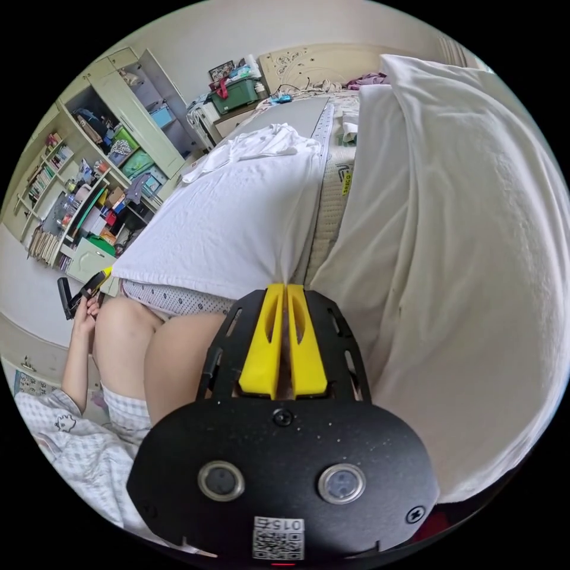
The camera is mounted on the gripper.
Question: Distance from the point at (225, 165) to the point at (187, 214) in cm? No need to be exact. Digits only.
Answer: 22

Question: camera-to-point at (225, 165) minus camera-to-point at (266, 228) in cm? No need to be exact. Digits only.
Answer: 17

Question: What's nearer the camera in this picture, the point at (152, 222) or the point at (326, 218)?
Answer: point at (326, 218)

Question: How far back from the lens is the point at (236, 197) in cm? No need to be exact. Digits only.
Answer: 32

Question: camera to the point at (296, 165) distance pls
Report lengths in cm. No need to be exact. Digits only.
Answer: 31

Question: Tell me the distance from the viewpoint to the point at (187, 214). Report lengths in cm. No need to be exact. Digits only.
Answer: 36

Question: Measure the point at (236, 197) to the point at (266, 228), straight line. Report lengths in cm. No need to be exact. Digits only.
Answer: 13

